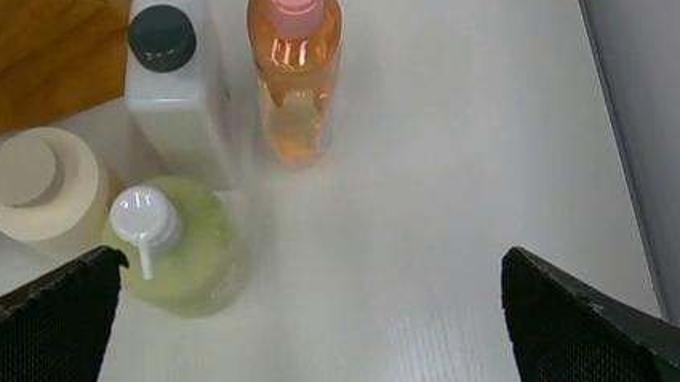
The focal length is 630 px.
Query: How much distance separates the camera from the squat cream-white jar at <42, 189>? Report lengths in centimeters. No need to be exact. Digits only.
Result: 33
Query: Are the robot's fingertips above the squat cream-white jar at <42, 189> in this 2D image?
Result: no
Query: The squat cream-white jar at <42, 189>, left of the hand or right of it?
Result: left
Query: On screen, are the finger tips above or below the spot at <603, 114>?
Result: below
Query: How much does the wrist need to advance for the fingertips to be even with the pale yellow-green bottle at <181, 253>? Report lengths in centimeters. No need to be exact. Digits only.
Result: 11
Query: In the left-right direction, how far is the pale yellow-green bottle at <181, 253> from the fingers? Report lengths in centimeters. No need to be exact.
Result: 7 left
